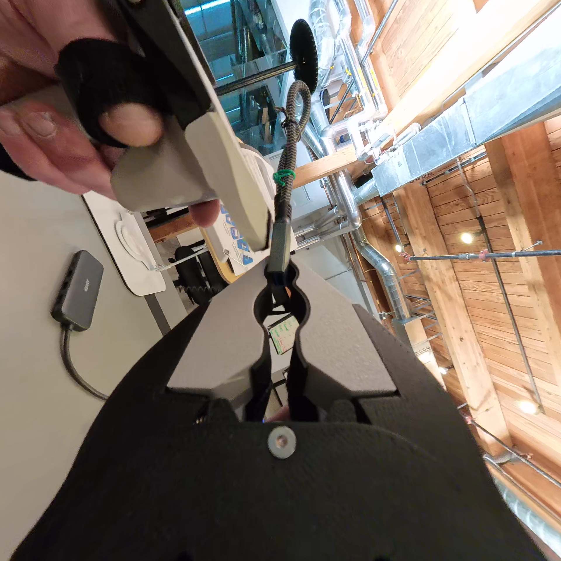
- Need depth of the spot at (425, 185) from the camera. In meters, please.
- ~3.047 m
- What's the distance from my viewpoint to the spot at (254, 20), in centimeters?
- ~416.1 cm
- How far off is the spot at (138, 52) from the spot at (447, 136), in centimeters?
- ~219.1 cm
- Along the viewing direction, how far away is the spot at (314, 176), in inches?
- ~110.6 in
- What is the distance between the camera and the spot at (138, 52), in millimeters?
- ~88 mm
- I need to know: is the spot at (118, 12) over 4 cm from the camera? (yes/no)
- yes
